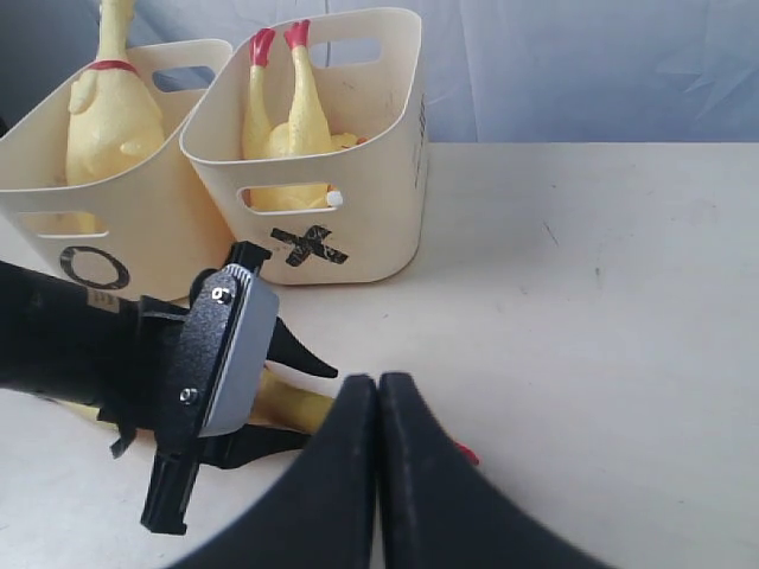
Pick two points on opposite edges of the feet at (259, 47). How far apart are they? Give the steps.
Physical size ~ 3.7 cm
Opposite edges: (255, 64), (265, 28)
Size in the image = sqrt((265 - 255)**2 + (64 - 28)**2) = 37 px
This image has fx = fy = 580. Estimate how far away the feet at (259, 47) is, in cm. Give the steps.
Distance from the camera = focal length * physical size / size in the image = 580 * 3.7 / 37 = 58.0 cm
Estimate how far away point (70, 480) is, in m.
0.423
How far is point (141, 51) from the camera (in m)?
0.611
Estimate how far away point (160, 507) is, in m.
0.247
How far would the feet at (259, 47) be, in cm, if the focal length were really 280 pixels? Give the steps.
Distance from the camera = focal length * physical size / size in the image = 280 * 3.7 / 37 = 28.0 cm
